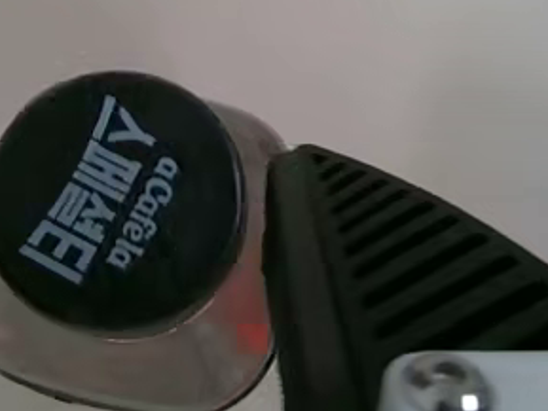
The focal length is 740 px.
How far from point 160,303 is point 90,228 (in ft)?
0.048

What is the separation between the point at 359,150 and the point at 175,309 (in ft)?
0.618

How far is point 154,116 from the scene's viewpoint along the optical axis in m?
0.110

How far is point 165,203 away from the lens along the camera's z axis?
0.354ft

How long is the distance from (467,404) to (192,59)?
23.0cm

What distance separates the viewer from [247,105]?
282 mm

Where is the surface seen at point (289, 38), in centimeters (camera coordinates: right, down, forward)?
(0.6, -6.6, 28.9)

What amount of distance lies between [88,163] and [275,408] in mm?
178

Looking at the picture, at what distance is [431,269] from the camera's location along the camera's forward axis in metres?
0.097

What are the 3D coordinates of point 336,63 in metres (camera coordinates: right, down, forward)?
(0.024, -0.056, 0.290)

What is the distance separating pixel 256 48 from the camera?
11.28 inches

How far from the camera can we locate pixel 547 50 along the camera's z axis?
0.302 metres

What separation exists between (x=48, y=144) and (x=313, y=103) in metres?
0.187

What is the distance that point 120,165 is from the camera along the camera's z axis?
0.108 meters

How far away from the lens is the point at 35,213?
0.346 ft

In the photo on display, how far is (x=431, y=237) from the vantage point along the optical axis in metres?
0.102

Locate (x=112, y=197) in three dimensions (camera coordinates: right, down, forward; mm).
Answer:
(-24, -1, 107)
